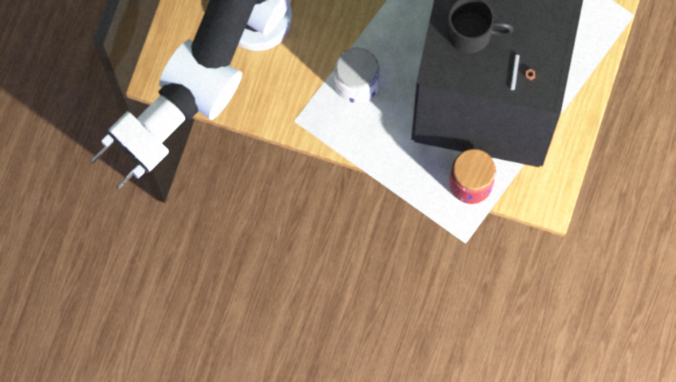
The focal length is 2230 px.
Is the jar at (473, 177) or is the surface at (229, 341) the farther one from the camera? The surface at (229, 341).
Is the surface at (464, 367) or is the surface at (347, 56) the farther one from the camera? The surface at (464, 367).
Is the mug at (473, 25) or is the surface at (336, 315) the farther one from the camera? The surface at (336, 315).
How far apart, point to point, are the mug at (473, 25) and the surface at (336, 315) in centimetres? 140cm.
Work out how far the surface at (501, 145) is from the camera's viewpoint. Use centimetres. 420cm.
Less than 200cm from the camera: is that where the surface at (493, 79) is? No.
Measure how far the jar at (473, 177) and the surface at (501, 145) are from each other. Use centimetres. 9cm.
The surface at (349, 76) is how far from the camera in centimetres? 424cm.
